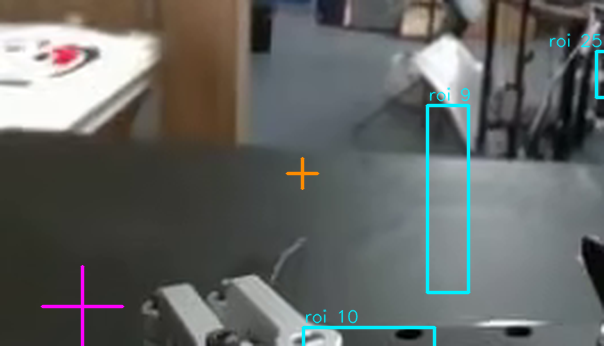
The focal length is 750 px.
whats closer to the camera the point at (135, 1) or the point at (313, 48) The point at (135, 1)
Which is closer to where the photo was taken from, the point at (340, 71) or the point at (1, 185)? The point at (1, 185)
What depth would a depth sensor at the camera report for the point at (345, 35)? About 6.23 m
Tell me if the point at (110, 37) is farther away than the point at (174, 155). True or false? True
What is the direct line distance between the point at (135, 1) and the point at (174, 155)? About 0.90 m
